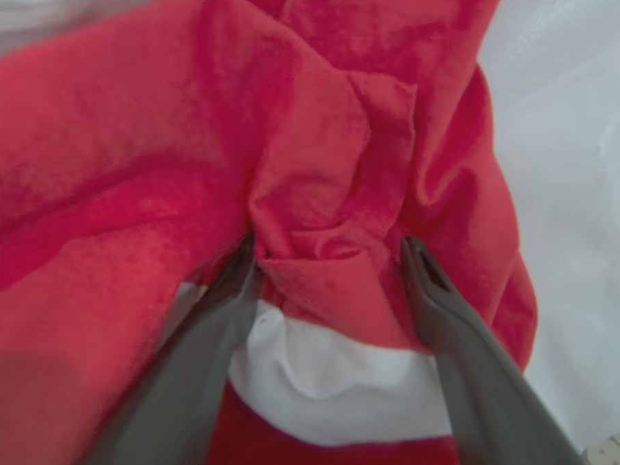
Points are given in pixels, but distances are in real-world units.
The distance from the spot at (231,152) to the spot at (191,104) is 0.016 metres.
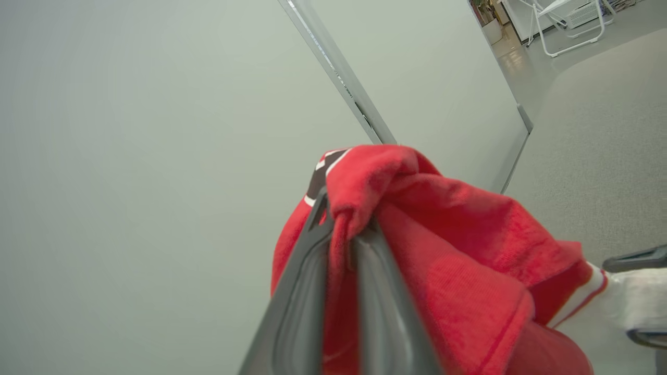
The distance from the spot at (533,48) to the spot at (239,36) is 3.939 metres.
